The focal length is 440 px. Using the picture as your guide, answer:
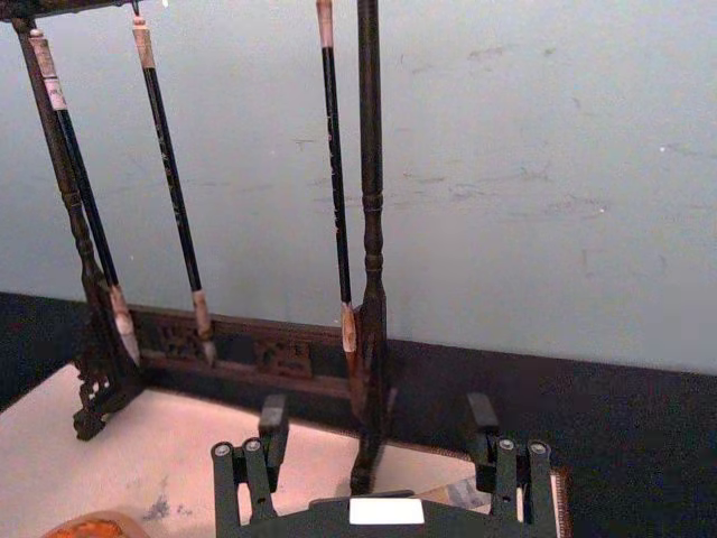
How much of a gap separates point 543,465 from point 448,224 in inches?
12.65

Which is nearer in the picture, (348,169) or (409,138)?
(409,138)

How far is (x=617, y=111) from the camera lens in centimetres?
35.1

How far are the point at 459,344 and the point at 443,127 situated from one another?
23.1cm

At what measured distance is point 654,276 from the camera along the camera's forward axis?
39.3cm

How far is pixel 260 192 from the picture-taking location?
19.08 inches

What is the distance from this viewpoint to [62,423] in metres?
0.406

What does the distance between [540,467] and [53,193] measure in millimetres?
669

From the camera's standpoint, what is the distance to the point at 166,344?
381 millimetres

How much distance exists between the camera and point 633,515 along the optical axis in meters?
0.287

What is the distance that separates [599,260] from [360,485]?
0.946 ft

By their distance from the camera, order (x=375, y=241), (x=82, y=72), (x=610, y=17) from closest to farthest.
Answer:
(x=375, y=241) → (x=610, y=17) → (x=82, y=72)

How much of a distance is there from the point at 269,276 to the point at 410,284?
17.1cm

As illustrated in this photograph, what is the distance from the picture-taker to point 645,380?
40.2 centimetres

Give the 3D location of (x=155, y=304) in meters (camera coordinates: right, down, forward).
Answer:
(-0.278, 0.048, 0.608)

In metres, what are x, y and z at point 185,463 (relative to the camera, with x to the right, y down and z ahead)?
(-0.138, 0.157, 0.354)

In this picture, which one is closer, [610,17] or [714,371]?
[610,17]

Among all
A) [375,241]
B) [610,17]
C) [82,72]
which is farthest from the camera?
[82,72]

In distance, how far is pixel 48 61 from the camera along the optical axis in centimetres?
29.6

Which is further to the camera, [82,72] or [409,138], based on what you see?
[82,72]

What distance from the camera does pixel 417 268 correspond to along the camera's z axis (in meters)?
0.463

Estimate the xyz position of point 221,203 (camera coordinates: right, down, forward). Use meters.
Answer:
(-0.155, -0.076, 0.507)

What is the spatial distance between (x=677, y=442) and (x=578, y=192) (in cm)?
21.3
